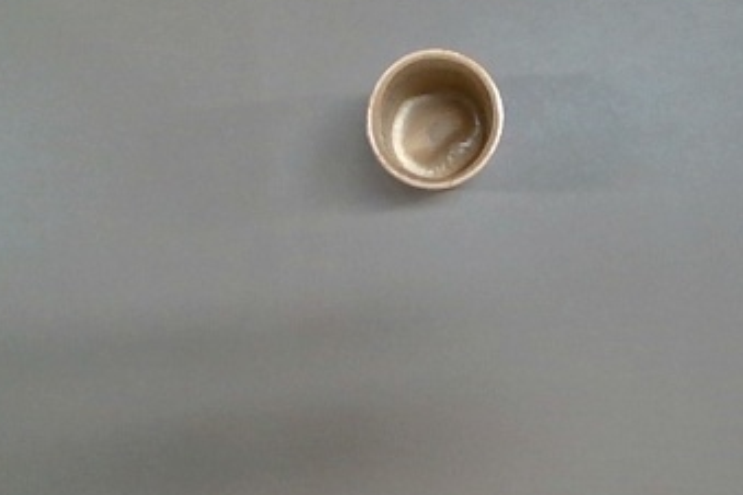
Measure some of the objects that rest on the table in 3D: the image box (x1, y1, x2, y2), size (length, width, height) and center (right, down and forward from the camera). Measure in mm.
- small brown cup: [366, 48, 504, 191]; [87, 86, 89]; [43, -84, 586] mm

